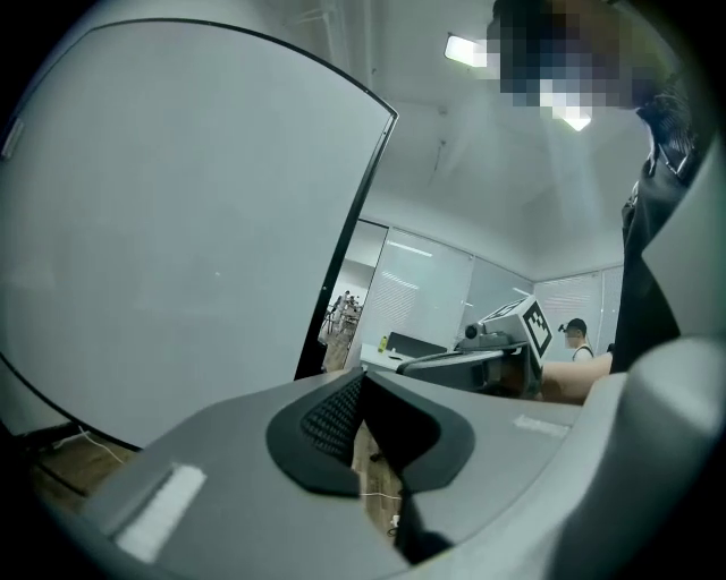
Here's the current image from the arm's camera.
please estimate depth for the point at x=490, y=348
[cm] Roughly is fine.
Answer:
Maybe 16 centimeters.
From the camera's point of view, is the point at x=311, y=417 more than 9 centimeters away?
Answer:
No
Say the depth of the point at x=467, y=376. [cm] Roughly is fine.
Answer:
Estimated at 14 centimeters.
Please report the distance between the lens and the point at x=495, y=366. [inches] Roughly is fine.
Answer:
The camera is 6 inches from the point at x=495, y=366.
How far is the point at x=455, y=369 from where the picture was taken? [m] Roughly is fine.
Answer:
The depth is 0.14 meters.
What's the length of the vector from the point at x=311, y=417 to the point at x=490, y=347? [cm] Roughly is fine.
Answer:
Best guess: 20 centimeters.
